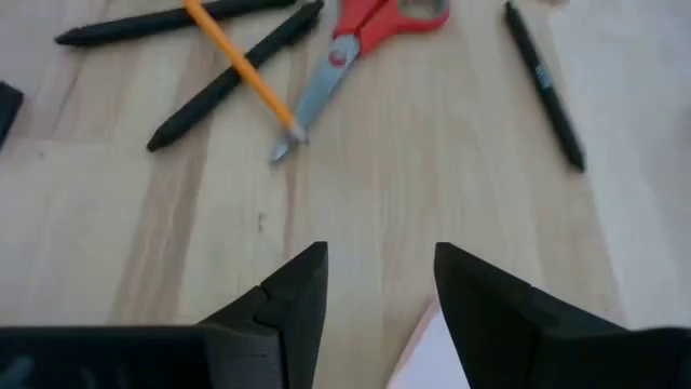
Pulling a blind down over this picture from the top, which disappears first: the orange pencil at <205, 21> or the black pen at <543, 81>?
The orange pencil
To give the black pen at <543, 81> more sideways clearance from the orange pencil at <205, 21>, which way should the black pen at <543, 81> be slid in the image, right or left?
Right
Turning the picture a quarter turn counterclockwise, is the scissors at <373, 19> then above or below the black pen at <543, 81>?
Below
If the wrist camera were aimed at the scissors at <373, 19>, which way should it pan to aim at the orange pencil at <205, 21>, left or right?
Left
